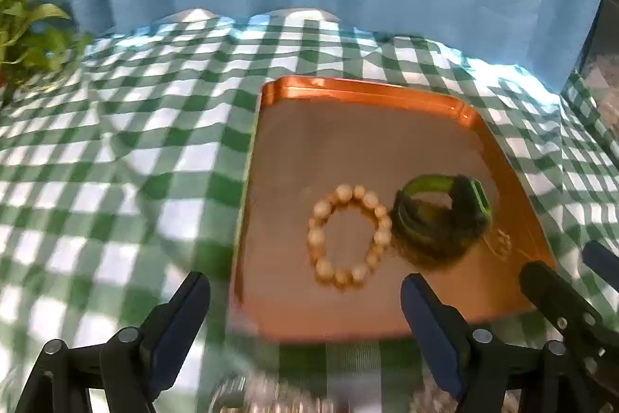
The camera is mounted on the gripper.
Is it a mistake to think the jewelry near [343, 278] is smaller in real life than the copper tray near [325, 133]?
A: yes B: no
B
Which would you need a bigger bag to carry, the copper tray near [325, 133] or the jewelry?
A: the jewelry B: the copper tray
B
